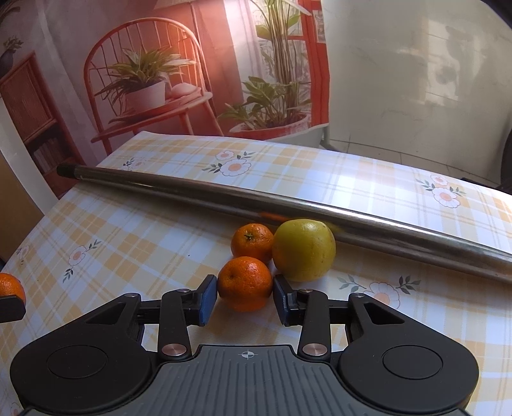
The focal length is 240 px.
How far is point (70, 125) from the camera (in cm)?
62.4
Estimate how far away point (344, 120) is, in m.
1.077
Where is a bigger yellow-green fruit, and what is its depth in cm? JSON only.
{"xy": [304, 244], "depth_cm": 15.0}
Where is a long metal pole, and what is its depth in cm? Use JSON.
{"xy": [358, 228], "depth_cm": 17.2}
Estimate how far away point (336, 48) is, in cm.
82.3
